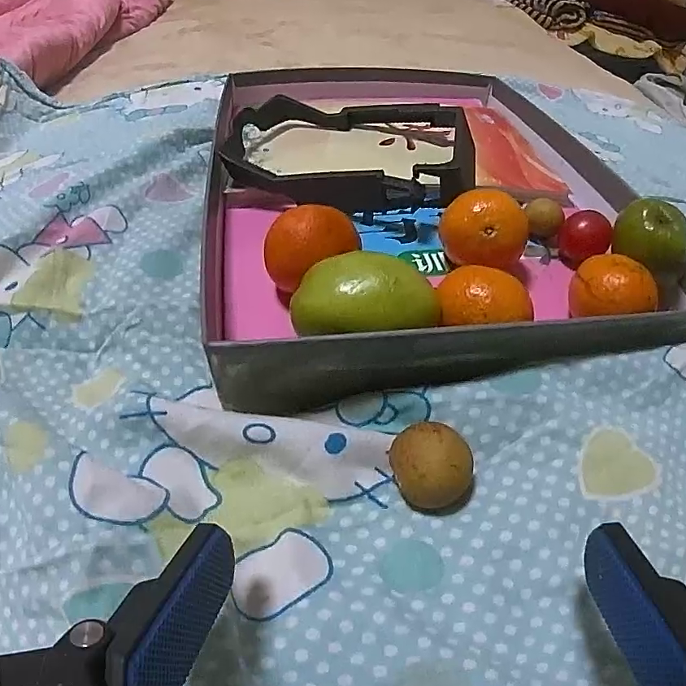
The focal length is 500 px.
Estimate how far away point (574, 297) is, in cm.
20.3
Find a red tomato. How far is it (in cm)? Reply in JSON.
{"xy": [585, 235], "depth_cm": 23.3}
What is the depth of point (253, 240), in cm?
22.3
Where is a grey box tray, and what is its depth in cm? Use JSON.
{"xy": [459, 357], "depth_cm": 17.2}
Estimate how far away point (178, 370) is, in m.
0.172
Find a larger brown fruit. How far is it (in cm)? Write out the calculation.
Position in the image: (432, 466)
Opposite edges: (422, 422), (443, 515)
Span in pixels = sqrt((443 - 422)**2 + (515 - 422)**2) = 95 px
Actual span ~ 3.0 cm
Depth = focal length * actual span / span in pixels = 500 * 3.0 / 95 = 15.8 cm
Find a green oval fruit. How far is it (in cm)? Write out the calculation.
Position in the image: (363, 293)
Opposite edges: (292, 296), (431, 286)
Span in pixels = sqrt((431 - 292)**2 + (296 - 286)**2) = 139 px
Actual span ~ 4.8 cm
Depth = focal length * actual span / span in pixels = 500 * 4.8 / 139 = 17.3 cm
